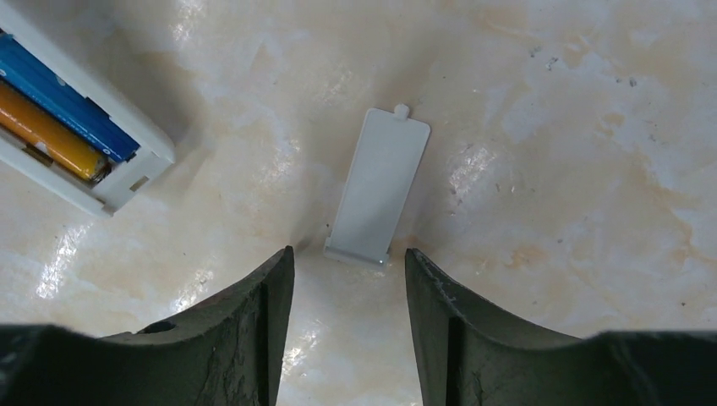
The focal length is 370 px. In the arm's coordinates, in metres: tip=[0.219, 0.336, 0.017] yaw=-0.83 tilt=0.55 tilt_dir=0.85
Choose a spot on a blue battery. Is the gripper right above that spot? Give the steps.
Blue battery: at (25, 74)
Where the gripper would land: (349, 251)
Gap right in the image ≈ -0.098 m
Gap up in the image ≈ 0.069 m
Image right, in the arm's axes = (cos(yaw), sin(yaw)) = (cos(-0.83), sin(-0.83)) = (0.675, -0.738)
Image up, in the arm's axes = (-sin(yaw), cos(yaw)) = (0.738, 0.675)
Move = gap right × image right + gap up × image up = -0.098 × (0.675, -0.738) + 0.069 × (0.738, 0.675) = (-0.015, 0.119) m
Target = tip + move = (0.219, 0.336) + (-0.015, 0.119) = (0.204, 0.455) m
Distance to move = √((-0.015)² + 0.119²) = 0.120 m
Lined up (within 0.02 m)? 0.120 ≥ 0.02, so no
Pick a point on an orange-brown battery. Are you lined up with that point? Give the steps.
Orange-brown battery: at (25, 118)
Where the gripper would land: (349, 251)
Gap right in the image ≈ -0.101 m
Gap up in the image ≈ 0.056 m
Image right, in the arm's axes = (cos(yaw), sin(yaw)) = (cos(-0.83), sin(-0.83)) = (0.675, -0.738)
Image up, in the arm's axes = (-sin(yaw), cos(yaw)) = (0.738, 0.675)
Move = gap right × image right + gap up × image up = -0.101 × (0.675, -0.738) + 0.056 × (0.738, 0.675) = (-0.027, 0.112) m
Target = tip + move = (0.219, 0.336) + (-0.027, 0.112) = (0.192, 0.448) m
Distance to move = √((-0.027)² + 0.112²) = 0.115 m
Lined up (within 0.02 m)? 0.115 ≥ 0.02, so no
